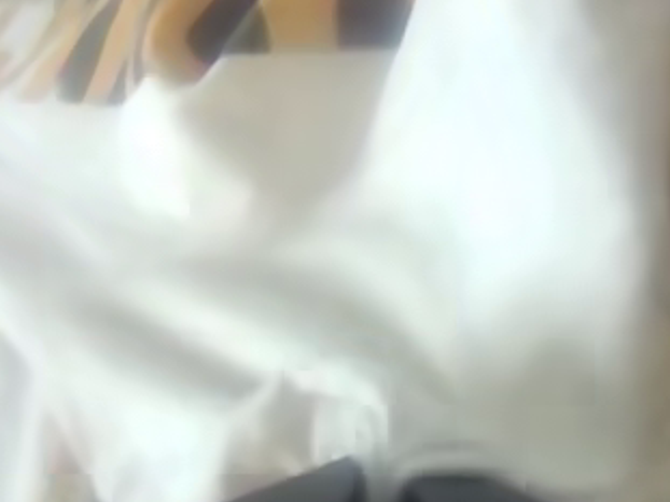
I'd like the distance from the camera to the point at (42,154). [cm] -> 26.6 cm
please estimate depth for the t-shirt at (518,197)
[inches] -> 5.2 in
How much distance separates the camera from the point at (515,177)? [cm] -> 13.4 cm
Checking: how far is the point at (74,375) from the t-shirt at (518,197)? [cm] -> 13.6 cm
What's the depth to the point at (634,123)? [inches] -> 4.9 in
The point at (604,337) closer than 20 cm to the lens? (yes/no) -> yes
